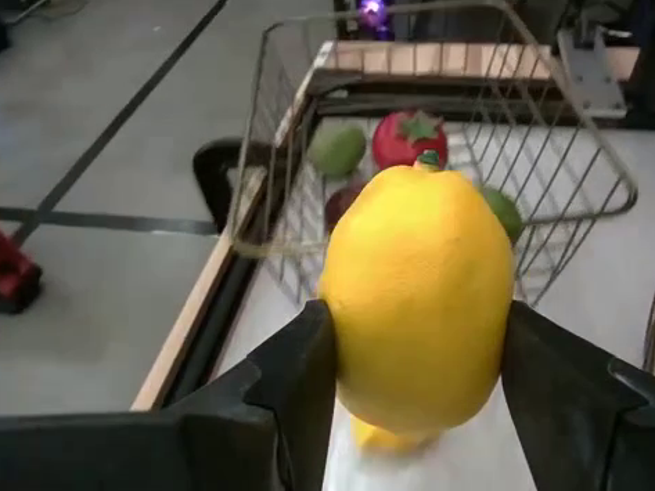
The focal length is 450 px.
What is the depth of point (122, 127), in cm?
200.3
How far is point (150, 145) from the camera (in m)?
1.903
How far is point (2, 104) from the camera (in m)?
2.191
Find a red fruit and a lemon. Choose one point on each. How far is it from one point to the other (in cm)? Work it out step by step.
Red fruit: pixel (407, 136), depth ≈ 37.9 cm
Lemon: pixel (417, 282), depth ≈ 8.9 cm
Difference in the image plane ≈ 10.2 cm
Depth difference = 37.9 - 8.9 = 29.0 cm
Distance = √(difference in the image plane² + depth difference²) = √(10.2² + 29.0²) = 30.7 cm
